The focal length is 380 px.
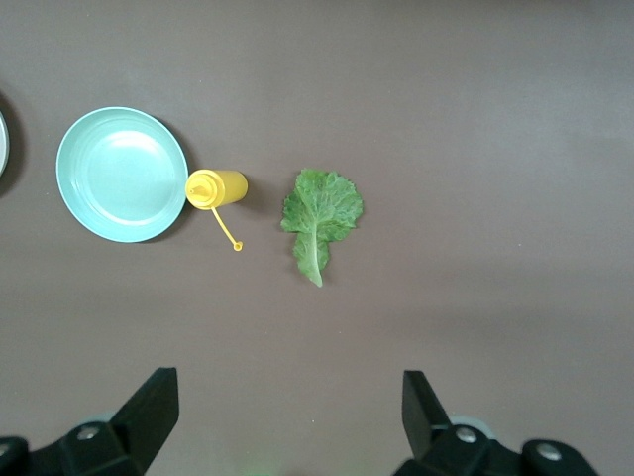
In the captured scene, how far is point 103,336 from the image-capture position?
0.641 meters

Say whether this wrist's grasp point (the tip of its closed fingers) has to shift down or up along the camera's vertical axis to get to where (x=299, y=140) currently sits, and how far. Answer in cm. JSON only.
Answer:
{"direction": "up", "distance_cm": 20.9}

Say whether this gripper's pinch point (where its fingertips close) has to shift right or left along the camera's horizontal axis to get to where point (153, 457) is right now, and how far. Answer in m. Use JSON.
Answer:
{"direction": "left", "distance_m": 0.046}

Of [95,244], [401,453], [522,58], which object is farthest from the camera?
[401,453]

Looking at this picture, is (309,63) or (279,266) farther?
(279,266)

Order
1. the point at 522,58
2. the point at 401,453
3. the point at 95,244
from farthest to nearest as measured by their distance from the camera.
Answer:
1. the point at 401,453
2. the point at 95,244
3. the point at 522,58

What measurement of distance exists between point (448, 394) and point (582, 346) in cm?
23.2

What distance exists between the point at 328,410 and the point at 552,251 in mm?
448

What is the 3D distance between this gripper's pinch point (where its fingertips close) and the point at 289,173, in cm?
45.2

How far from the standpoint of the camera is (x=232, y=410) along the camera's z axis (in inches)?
26.04

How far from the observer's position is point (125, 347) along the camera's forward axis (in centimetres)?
64.4

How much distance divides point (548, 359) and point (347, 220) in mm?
409

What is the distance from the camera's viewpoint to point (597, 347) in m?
0.623

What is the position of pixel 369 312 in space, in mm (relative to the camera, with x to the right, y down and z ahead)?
(82, 118, 622)

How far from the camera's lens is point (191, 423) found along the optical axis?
0.669 metres

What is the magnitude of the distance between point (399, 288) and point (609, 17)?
483mm

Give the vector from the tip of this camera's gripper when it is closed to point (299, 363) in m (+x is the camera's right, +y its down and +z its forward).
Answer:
(-0.023, 0.147, 0.478)

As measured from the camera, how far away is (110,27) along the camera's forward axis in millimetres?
551

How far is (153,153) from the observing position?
0.575 m

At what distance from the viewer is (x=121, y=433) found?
0.369ft

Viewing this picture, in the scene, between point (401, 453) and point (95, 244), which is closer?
point (95, 244)

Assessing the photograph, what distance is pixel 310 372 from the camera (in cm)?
64.4

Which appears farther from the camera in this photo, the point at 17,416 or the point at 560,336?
the point at 17,416

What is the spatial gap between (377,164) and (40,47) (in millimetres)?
526

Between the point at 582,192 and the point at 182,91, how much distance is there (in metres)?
0.621

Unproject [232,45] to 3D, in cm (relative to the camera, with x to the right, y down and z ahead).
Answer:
(-12.6, -28.1, 55.1)

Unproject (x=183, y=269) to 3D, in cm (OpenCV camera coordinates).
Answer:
(-21.9, 4.7, 61.6)
